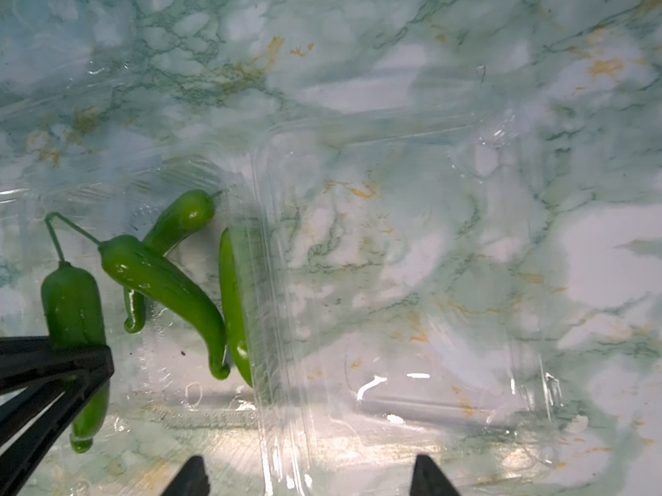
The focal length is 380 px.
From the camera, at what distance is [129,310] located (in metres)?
0.22

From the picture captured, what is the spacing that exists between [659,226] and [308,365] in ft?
0.58

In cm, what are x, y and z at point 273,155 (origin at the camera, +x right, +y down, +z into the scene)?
(-3.3, -4.9, 21.5)

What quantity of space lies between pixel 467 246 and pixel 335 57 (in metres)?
0.12

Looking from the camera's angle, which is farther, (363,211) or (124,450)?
(124,450)

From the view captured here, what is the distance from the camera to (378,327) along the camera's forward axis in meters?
0.21

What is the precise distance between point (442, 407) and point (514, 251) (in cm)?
8.3

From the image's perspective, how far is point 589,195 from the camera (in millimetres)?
191

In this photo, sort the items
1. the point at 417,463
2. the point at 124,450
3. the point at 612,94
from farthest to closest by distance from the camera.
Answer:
the point at 124,450, the point at 612,94, the point at 417,463

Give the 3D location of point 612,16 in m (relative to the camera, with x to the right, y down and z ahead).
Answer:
(0.125, -0.097, 0.187)

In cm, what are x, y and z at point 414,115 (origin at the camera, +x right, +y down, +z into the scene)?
(4.2, -6.3, 20.2)

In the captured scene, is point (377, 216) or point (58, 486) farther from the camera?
point (58, 486)

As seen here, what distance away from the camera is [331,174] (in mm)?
210

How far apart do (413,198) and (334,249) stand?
0.05 metres

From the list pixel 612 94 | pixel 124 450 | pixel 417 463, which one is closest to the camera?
pixel 417 463

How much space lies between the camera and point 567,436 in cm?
19.6

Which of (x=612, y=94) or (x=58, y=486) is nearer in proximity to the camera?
(x=612, y=94)

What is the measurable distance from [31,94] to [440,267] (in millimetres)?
282

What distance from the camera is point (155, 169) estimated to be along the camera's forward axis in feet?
0.75

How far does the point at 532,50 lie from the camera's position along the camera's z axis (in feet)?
0.63

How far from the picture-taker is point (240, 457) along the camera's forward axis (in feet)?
0.74

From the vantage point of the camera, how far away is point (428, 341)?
0.20 metres

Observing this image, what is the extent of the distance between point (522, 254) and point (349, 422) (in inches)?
4.81
